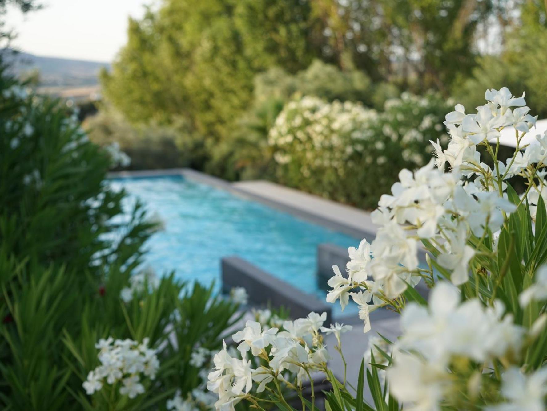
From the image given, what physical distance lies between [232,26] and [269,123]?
503 cm

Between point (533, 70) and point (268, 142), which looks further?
point (268, 142)

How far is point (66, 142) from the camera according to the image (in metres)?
3.74

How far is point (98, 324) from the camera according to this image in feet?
7.45

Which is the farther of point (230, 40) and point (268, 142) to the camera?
point (230, 40)

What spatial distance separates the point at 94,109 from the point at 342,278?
93.6 ft

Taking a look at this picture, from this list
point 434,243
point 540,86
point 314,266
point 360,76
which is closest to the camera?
point 434,243

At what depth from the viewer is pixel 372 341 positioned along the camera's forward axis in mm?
1450

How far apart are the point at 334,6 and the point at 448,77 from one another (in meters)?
3.69

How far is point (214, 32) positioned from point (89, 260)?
14310 millimetres

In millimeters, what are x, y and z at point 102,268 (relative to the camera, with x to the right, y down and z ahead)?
(-919, 336, 3137)

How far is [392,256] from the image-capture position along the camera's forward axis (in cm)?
66

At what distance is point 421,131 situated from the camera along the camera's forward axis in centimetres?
924

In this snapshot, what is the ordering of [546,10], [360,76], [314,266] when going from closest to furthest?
[314,266] < [546,10] < [360,76]

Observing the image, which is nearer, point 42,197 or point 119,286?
point 119,286

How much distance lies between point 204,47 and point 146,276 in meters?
14.7

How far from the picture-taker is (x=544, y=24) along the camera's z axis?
39.8 feet

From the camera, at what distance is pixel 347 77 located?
14.4 m

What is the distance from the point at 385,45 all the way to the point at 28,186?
14.2 meters

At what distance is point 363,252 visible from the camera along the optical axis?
2.99 ft

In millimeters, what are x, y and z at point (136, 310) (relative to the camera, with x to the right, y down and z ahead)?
(-525, 401, 2244)

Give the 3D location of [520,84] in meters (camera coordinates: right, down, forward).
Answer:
(4.11, -2.01, 9.74)

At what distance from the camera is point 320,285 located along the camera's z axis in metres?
7.01
